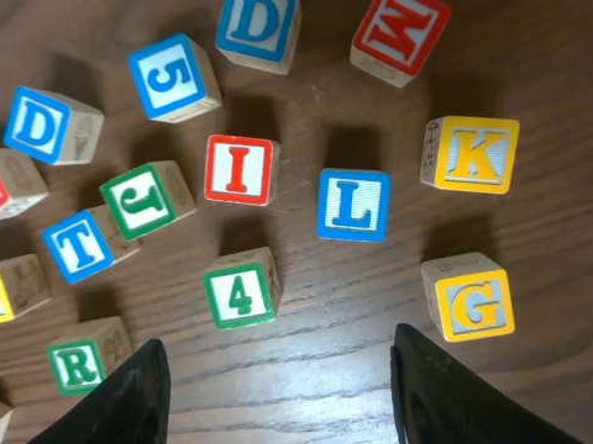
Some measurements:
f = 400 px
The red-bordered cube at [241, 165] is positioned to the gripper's left.
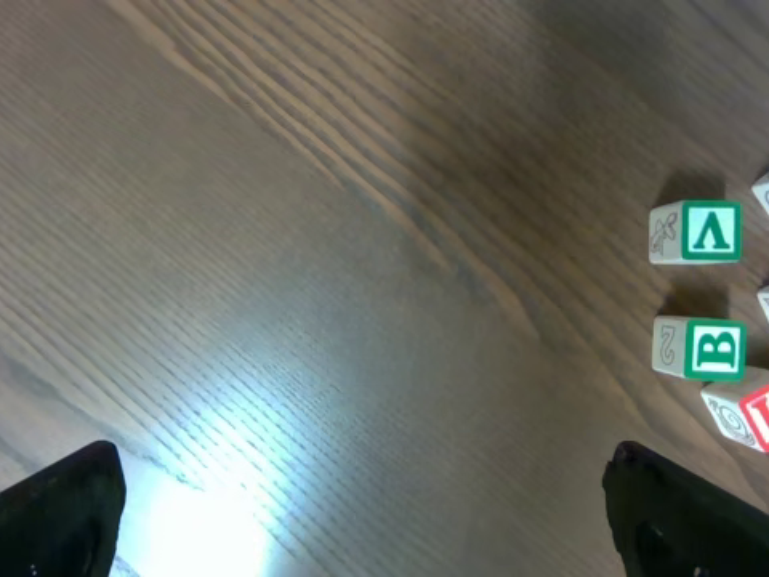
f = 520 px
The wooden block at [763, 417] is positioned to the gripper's right.
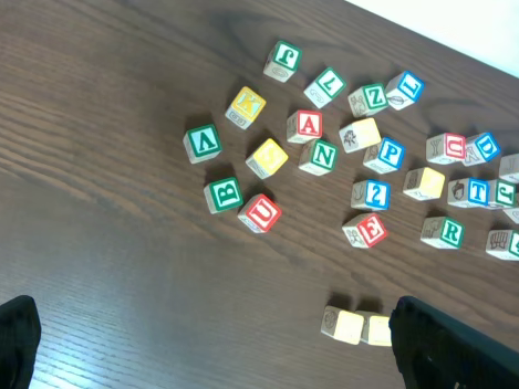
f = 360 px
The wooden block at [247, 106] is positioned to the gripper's right.
